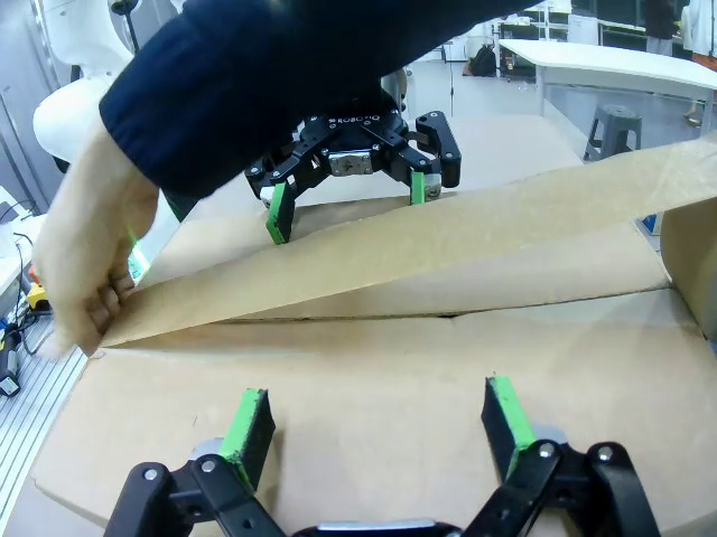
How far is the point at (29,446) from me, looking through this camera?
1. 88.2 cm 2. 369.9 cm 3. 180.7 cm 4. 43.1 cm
4. 43.1 cm

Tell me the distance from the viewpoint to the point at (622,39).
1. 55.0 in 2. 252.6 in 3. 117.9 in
3. 117.9 in

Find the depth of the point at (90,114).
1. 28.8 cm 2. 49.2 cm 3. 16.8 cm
2. 49.2 cm

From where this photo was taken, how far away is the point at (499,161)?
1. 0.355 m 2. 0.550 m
2. 0.550 m

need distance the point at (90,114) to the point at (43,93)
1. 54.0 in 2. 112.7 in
2. 112.7 in

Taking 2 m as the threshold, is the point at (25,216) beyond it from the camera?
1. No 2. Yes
1. No

